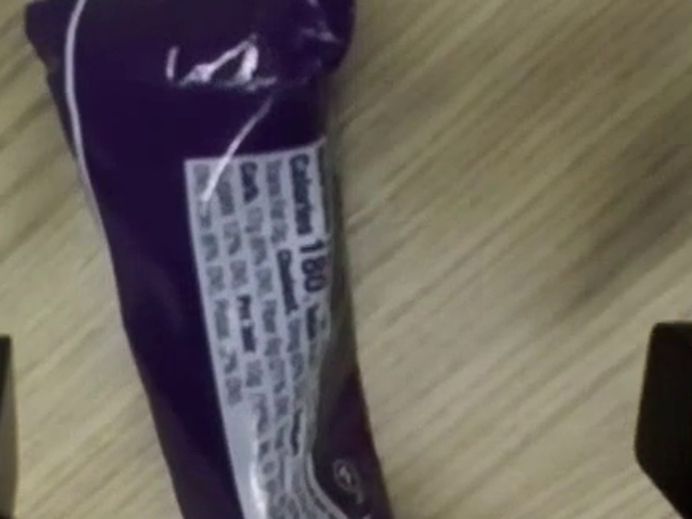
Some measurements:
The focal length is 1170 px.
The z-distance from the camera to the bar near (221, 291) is 17 cm.
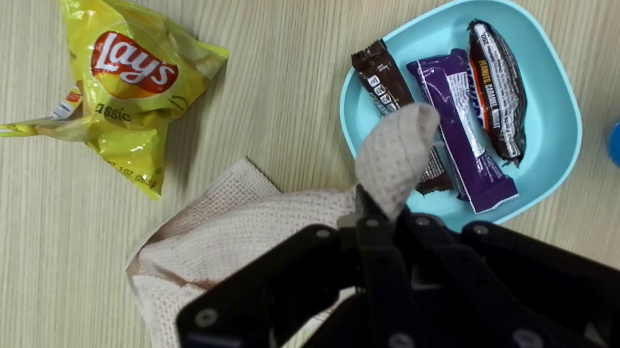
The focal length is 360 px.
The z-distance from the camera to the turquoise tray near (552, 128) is 32 cm.
